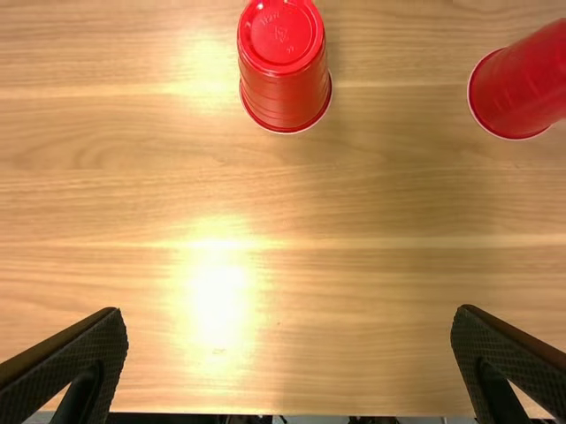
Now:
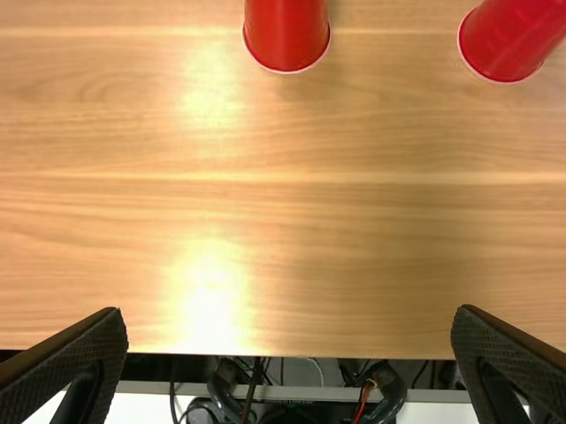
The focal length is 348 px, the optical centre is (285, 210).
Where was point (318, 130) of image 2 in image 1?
[321, 194]
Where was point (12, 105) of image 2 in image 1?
[10, 173]
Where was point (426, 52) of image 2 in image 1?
[435, 106]
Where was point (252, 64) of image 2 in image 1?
[250, 124]
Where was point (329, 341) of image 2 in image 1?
[334, 402]
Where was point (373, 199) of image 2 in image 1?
[377, 264]
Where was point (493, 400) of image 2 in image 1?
on the gripper
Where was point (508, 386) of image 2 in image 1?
on the gripper
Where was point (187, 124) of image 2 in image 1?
[187, 190]
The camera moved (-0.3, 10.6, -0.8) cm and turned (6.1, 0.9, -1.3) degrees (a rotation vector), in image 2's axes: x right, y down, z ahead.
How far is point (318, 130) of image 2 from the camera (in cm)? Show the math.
Same point in image 1: (321, 194)
Lens distortion: small
Without the rotation = (321, 194) rotated by (-6.1, -0.9, 1.3) degrees = (315, 232)
Shift in y = 232 - 130 = 102 px
Pixels from centre = 232 - 210 = 22 px
Depth = (focal length * move down - pixels from centre * move ahead) / shift = (348 * 10.6 - 22 * (-0.8)) / 102 = (3688.8 - (-17.6)) / 102 = 3706.4 / 102 = 36.3 cm
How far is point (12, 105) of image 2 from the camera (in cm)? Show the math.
Same point in image 1: (10, 173)
Lens distortion: small
Without the rotation = (10, 173) rotated by (-6.1, -0.9, 1.3) degrees = (3, 204)
Shift in y = 204 - 105 = 99 px
Pixels from centre = 204 - 210 = -6 px
Depth = (focal length * move down - pixels from centre * move ahead) / shift = (348 * 10.6 - (-6) * (-0.8)) / 99 = (3688.8 - 4.8) / 99 = 3684 / 99 = 37.2 cm
